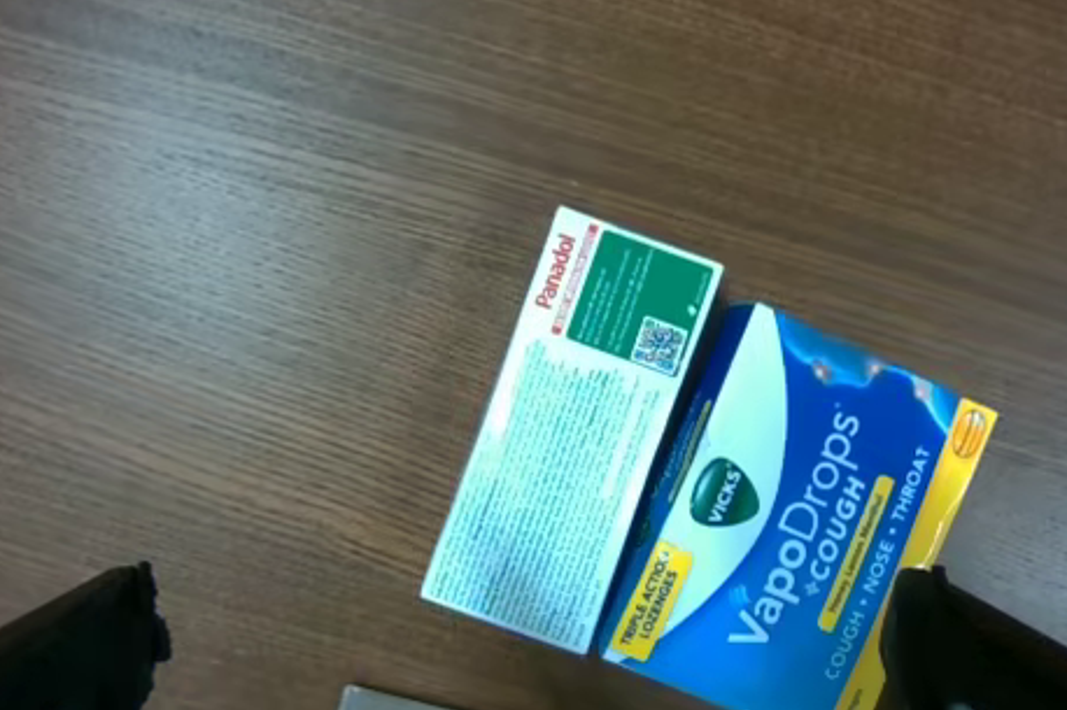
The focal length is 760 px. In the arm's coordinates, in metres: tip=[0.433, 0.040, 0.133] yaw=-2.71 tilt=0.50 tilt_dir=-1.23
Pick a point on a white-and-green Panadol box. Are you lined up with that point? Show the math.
White-and-green Panadol box: at (571, 431)
Spot straight below the gripper: (501, 475)
Error right in the image ≈ 0.020 m
Error up in the image ≈ 0.013 m
Image right, in the arm's axes = (cos(yaw), sin(yaw)) = (cos(-2.71), sin(-2.71)) = (-0.908, -0.418)
Image up, in the arm's axes = (-sin(yaw), cos(yaw)) = (0.418, -0.908)
Move = error right * image right + error up * image up = 0.020 * (-0.908, -0.418) + 0.013 * (0.418, -0.908) = (-0.013, -0.020) m
Target = tip + move = (0.433, 0.040) + (-0.013, -0.020) = (0.420, 0.020) m
Length of the move = sqrt((-0.013)^2 + (-0.020)^2) = 0.024 m
Lined up (within 0.02 m)? 0.024 >= 0.02, so no
